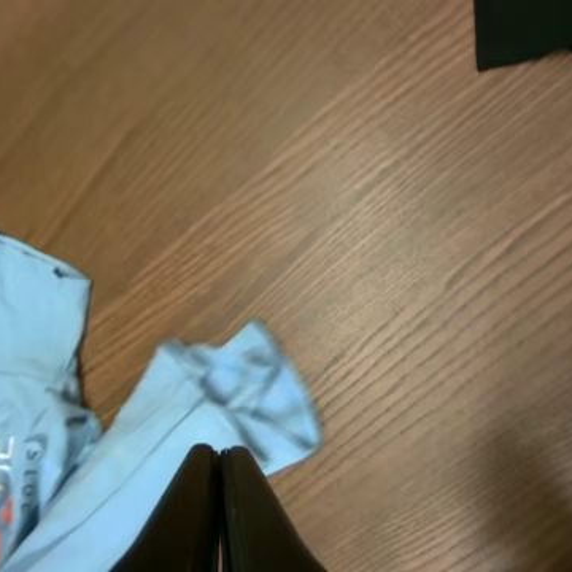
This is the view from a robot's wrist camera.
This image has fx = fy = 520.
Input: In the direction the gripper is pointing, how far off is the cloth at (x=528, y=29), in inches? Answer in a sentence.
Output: The forward offset of the cloth at (x=528, y=29) from the gripper's fingertips along the tool axis is 12.8 in.
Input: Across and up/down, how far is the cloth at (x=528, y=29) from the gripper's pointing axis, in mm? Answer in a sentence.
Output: Aligning the claw with the cloth at (x=528, y=29) in the gripper frame takes 213 mm to the right and 85 mm up.
